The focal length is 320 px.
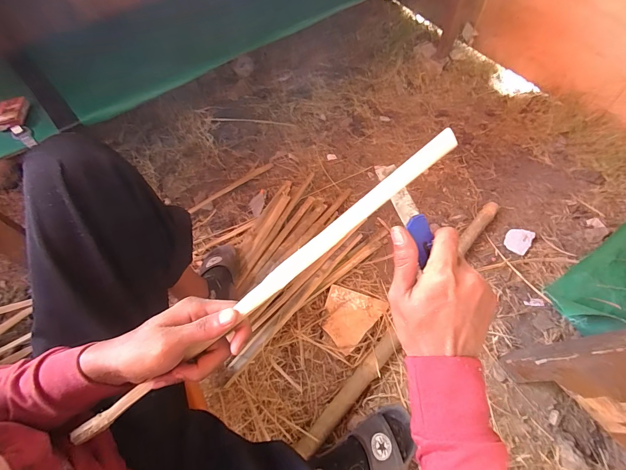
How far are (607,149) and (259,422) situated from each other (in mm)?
1364

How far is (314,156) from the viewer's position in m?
1.079

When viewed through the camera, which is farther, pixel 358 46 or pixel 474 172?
pixel 358 46

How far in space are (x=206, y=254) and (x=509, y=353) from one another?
2.561 feet

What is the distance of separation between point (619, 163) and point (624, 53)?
34.4 centimetres

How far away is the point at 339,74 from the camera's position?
4.143ft

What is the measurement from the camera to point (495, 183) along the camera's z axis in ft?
3.432

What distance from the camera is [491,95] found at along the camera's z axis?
4.239 ft

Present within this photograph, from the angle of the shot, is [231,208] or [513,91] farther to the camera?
[513,91]

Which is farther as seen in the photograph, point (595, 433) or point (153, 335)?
point (595, 433)

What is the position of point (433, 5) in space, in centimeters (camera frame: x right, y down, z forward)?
(50.7, -96.5, 135.7)

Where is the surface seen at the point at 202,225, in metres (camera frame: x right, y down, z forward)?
(-0.320, -0.027, 0.933)

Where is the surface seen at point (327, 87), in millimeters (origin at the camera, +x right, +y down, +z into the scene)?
(55, -555, 1217)

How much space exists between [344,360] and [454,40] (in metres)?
1.335

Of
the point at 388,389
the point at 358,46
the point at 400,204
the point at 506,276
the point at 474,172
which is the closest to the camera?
the point at 400,204

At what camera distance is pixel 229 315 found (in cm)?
27.5

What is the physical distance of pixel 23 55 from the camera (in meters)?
0.799

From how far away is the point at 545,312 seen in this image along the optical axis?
83.3 cm

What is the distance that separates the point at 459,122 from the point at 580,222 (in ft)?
1.657

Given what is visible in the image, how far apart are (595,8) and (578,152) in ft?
1.476

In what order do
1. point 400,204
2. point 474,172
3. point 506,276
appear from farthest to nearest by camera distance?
1. point 474,172
2. point 506,276
3. point 400,204

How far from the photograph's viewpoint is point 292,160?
1.057 meters

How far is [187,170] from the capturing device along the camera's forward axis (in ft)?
3.199
